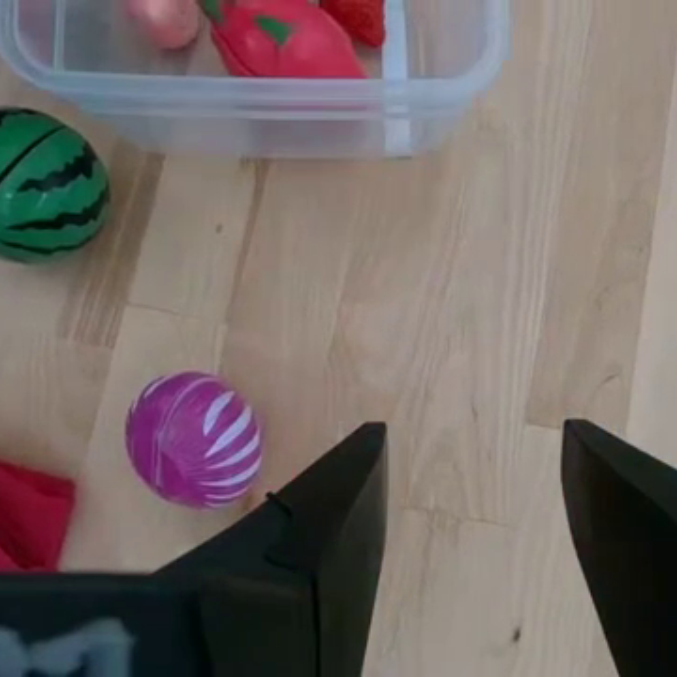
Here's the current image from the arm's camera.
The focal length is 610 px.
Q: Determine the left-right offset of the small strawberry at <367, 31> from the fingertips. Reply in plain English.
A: 3.3 cm to the left.
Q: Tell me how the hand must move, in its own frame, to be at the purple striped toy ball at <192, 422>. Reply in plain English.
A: Move 9.1 cm to the left, 5.0 cm down and 10.1 cm forward.
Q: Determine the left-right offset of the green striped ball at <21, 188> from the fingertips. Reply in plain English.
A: 15.3 cm to the left.
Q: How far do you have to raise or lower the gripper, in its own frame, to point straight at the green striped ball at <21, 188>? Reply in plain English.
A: Nudge it 3.0 cm up.
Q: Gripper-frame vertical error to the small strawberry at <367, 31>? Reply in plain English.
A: Just 9.1 cm up.
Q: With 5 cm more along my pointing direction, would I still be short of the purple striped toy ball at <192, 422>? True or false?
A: true
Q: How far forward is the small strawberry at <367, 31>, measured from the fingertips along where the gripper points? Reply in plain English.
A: Something like 21.9 cm.
